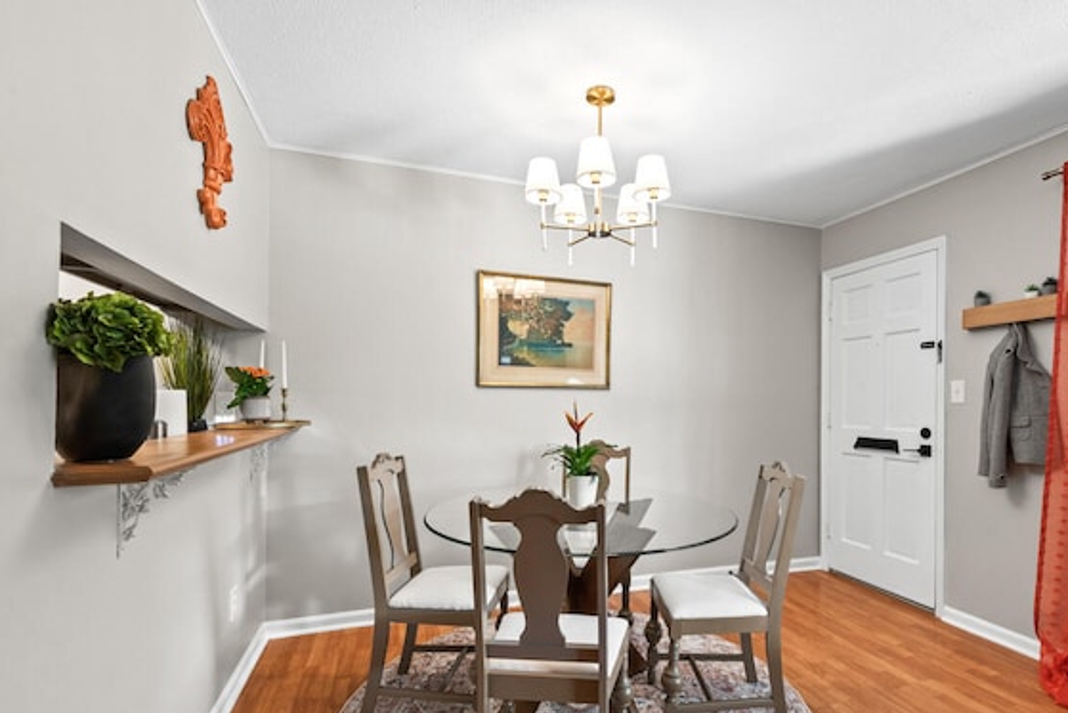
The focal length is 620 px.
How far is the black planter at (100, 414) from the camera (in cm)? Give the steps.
Edges: (69, 354), (69, 462)
True size ≈ 20.8 cm
Size in pixels = 462 − 354 = 108 px
Distance from the camera = focal length × true size / size in pixels = 620 × 20.8 / 108 = 119.4 cm
